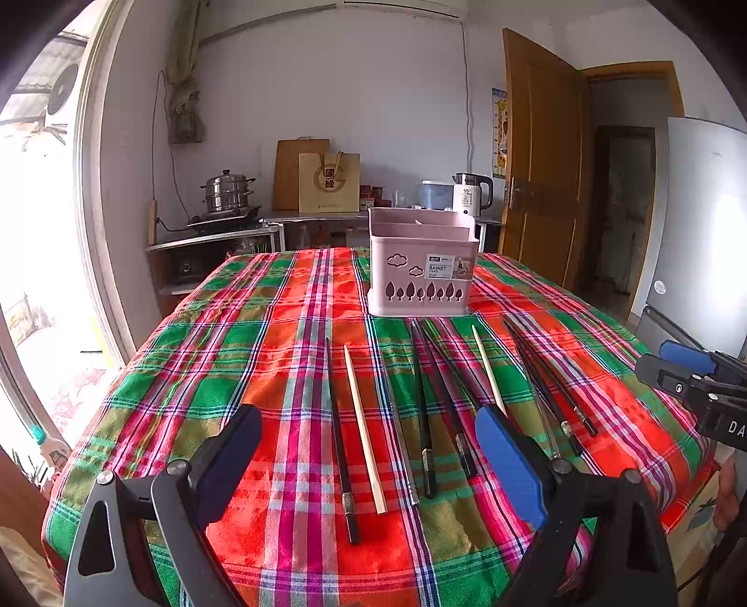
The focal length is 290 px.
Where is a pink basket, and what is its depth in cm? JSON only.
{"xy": [424, 251], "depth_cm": 35.6}
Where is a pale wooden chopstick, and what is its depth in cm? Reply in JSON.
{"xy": [377, 490], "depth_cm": 16.8}
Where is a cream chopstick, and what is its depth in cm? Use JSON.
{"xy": [486, 361], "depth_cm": 29.7}
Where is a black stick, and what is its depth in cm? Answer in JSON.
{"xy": [348, 504], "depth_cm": 15.6}
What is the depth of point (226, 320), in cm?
37.3
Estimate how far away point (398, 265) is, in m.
0.366
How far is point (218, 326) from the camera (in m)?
0.357
